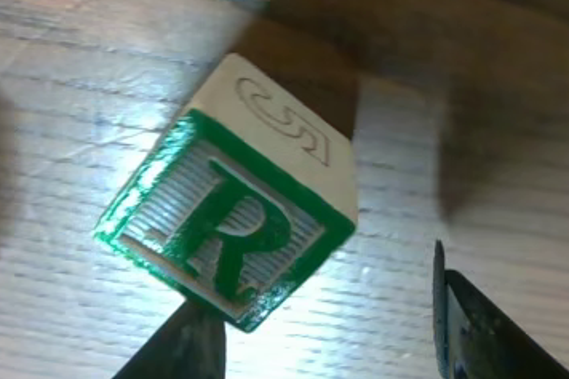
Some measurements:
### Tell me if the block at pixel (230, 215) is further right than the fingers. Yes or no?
no

